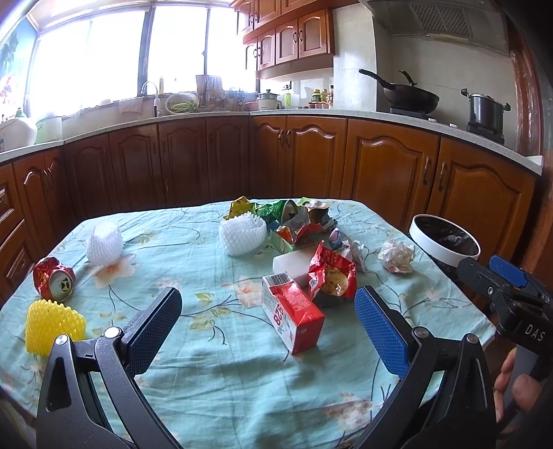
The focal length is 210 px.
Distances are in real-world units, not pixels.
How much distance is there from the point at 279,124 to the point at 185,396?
1.412 metres

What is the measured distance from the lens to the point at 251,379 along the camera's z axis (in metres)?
0.164

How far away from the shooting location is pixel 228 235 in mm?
340

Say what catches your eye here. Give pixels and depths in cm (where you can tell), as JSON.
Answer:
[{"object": "white net", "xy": [104, 246]}, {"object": "yellow net", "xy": [53, 326]}, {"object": "snack bag", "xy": [331, 276], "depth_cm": 25.1}, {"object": "red carton", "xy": [293, 316], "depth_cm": 18.4}, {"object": "desk", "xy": [207, 363], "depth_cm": 17.6}, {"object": "crushed can", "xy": [54, 279]}]

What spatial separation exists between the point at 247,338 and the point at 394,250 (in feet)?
0.836

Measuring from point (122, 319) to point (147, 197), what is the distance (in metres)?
1.349

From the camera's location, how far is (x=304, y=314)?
186 millimetres

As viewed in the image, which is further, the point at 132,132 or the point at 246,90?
the point at 246,90

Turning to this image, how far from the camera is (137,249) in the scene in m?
0.347

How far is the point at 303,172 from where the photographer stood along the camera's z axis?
1.227 metres

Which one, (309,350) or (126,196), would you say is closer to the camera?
(309,350)

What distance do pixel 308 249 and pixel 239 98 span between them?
1.913 metres

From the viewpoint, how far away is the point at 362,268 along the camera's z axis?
0.996 feet

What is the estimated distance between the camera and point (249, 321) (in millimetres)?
232

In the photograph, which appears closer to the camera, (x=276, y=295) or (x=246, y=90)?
(x=276, y=295)

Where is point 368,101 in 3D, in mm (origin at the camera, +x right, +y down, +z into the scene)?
(607, -742, 993)

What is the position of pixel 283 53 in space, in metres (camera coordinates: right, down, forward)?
(0.145, -1.443, 1.329)

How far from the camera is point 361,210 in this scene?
51.9cm
